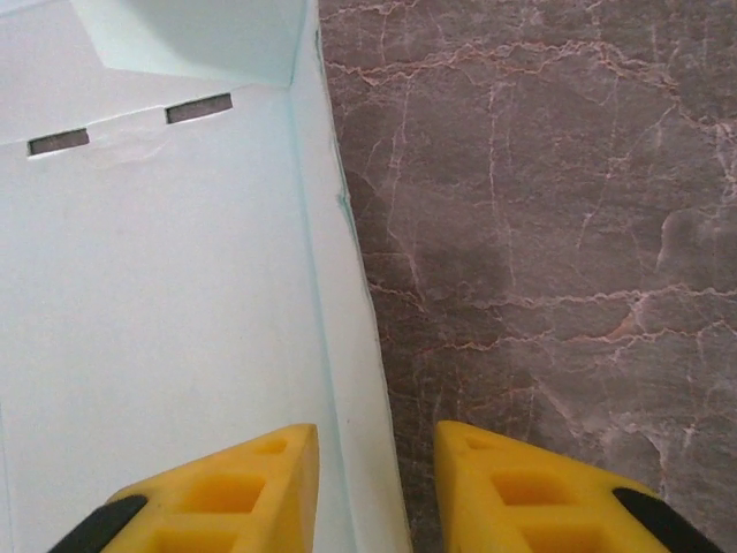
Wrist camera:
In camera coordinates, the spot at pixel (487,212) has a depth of 11.2cm.
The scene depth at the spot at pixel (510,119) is 11.2cm.
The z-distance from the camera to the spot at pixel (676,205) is 10.6cm.
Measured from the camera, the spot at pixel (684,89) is 10.7cm away.
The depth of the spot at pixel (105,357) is 12.1cm.
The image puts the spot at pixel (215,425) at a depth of 11.6cm.
